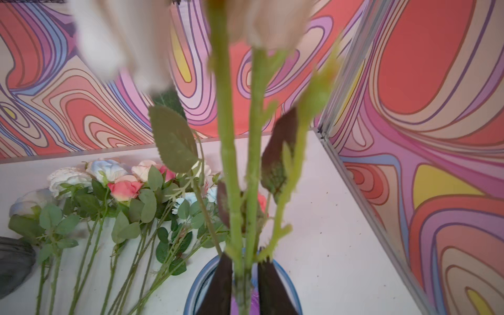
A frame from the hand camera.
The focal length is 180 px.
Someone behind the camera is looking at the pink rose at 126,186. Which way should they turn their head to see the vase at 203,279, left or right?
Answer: right
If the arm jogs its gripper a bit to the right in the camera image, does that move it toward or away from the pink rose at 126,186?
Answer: away from
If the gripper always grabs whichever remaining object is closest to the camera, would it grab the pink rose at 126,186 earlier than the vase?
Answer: no
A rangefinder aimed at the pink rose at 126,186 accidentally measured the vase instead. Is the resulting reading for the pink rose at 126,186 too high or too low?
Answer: too low
